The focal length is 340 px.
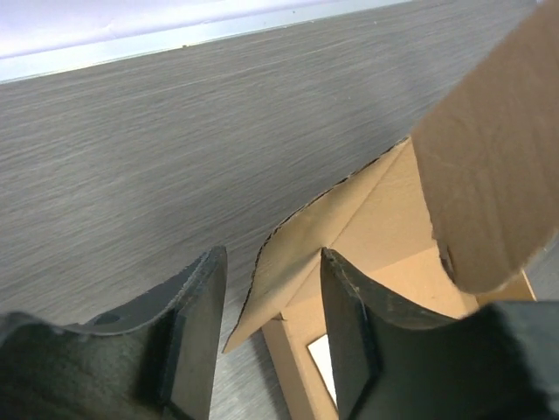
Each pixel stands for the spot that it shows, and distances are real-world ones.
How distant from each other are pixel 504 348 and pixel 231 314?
0.938 feet

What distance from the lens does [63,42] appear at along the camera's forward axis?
320 millimetres

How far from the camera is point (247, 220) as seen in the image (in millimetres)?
332

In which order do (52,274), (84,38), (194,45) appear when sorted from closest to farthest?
(52,274), (84,38), (194,45)

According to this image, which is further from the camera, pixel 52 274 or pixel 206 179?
pixel 206 179

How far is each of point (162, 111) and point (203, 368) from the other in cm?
28.5

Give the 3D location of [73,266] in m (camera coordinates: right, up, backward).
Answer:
(-0.163, -0.043, -0.269)

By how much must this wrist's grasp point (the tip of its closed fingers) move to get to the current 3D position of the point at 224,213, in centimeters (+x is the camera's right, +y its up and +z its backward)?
(-4.9, 1.7, -17.6)

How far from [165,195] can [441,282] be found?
31.7 centimetres

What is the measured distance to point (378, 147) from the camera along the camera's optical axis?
1.369 ft

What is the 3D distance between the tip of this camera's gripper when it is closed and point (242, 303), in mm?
174

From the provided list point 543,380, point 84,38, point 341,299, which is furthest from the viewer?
point 84,38

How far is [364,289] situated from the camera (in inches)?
3.70

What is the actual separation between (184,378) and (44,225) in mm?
252

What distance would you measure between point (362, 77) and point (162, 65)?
246 mm

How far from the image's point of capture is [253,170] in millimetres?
348

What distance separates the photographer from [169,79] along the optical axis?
1.125 feet

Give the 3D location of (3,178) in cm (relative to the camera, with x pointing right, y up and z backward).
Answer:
(-21.9, 2.7, -26.8)

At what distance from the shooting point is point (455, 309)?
38.9 centimetres

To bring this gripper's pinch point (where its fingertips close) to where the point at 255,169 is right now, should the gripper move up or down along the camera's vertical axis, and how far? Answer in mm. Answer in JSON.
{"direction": "up", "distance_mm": 61}

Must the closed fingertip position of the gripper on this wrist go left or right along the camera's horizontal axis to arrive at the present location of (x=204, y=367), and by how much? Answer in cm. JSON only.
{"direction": "left", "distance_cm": 1.9}

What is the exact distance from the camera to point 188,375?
3.33 inches

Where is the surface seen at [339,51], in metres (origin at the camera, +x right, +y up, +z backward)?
(0.076, 0.207, -0.440)

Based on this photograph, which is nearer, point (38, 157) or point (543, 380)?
point (543, 380)

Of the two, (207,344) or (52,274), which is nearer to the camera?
(207,344)

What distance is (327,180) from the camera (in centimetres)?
37.7

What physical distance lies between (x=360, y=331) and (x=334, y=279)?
3.3 centimetres
